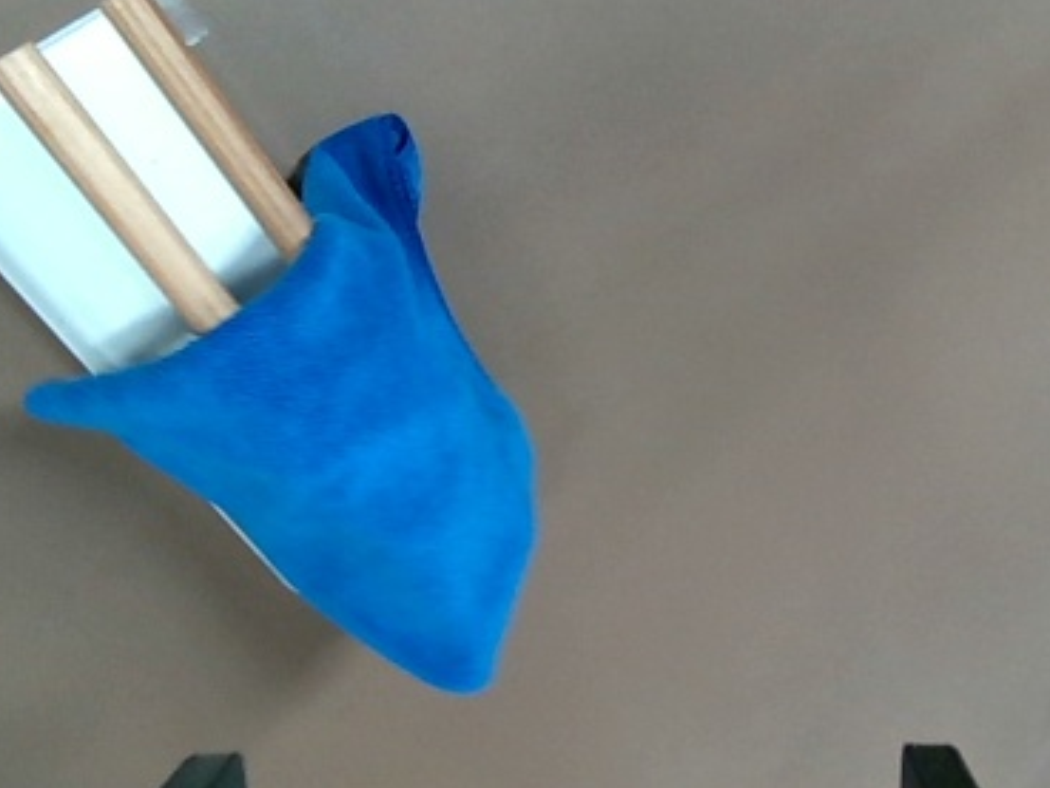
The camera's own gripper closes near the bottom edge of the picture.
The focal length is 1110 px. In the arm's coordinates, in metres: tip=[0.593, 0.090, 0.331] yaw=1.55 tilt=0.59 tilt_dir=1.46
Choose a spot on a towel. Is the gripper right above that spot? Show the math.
Towel: at (334, 416)
Where the gripper would land: (224, 474)
Offset right in the image ≈ 0.029 m
Offset up in the image ≈ 0.019 m
Image right, in the arm's axes = (cos(yaw), sin(yaw)) = (cos(1.55), sin(1.55)) = (0.021, 1.000)
Image up, in the arm's axes = (-sin(yaw), cos(yaw)) = (-1.000, 0.021)
Move = offset right · image right + offset up · image up = 0.029 · (0.021, 1.000) + 0.019 · (-1.000, 0.021) = (-0.018, 0.029) m
New position = tip + move = (0.593, 0.090) + (-0.018, 0.029) = (0.575, 0.119) m
Length of the move = √((-0.018)² + 0.029²) = 0.034 m
Lined up (within 0.02 m)? 0.034 ≥ 0.02, so no
